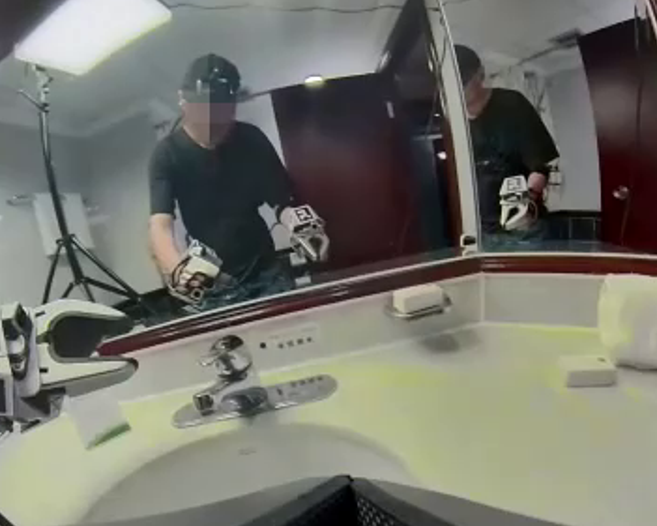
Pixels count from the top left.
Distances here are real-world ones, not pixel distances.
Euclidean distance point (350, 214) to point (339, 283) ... 126.6 centimeters
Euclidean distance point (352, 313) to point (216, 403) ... 27.2 centimeters
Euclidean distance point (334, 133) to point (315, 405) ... 161.0 centimeters
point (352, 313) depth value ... 47.9 centimeters
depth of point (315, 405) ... 36.2 centimeters
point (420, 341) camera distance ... 48.0 centimeters
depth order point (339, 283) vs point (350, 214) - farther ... Point (350, 214)
